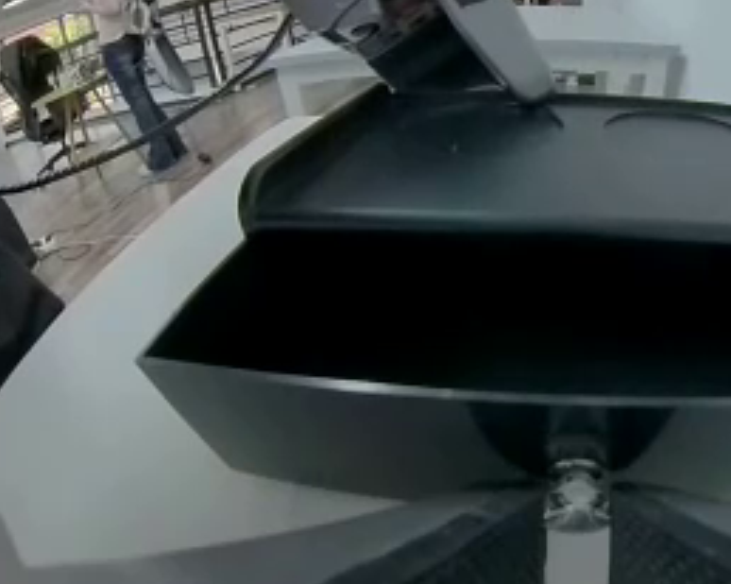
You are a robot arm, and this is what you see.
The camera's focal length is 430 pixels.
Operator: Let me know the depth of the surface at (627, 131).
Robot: 14.8 centimeters
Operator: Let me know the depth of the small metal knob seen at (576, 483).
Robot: 9.2 centimeters
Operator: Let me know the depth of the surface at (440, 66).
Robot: 24.6 centimeters
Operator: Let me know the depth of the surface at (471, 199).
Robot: 13.9 centimeters
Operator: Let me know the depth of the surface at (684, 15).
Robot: 62.6 centimeters
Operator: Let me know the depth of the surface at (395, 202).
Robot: 14.8 centimeters
